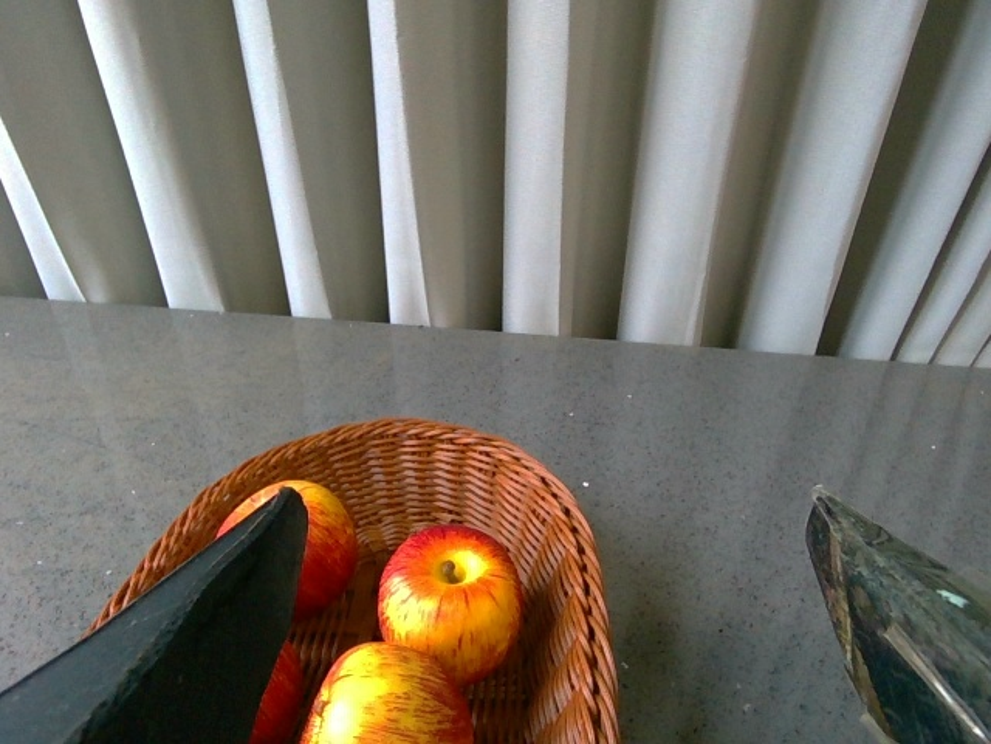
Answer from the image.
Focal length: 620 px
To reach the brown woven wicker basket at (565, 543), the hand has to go right.
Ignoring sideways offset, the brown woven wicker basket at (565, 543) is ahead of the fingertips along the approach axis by 16 centimetres.
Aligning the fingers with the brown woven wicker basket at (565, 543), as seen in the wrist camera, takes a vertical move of 17 centimetres down.
